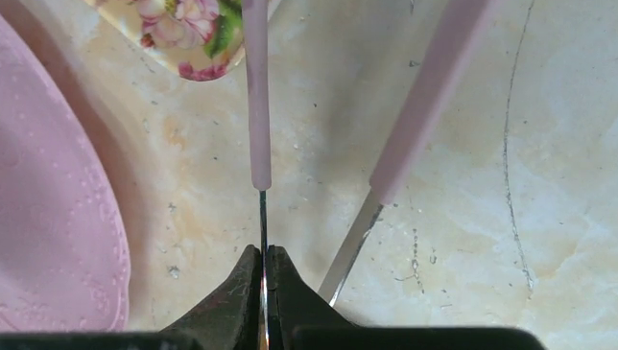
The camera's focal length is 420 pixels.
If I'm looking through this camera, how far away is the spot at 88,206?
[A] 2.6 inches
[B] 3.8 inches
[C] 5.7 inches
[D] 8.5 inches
D
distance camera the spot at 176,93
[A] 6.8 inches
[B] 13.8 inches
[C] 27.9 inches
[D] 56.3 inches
A
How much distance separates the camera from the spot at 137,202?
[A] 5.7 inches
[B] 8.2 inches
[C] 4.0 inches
B
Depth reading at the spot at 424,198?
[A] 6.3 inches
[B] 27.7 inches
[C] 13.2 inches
A
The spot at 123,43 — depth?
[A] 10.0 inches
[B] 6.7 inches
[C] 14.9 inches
B
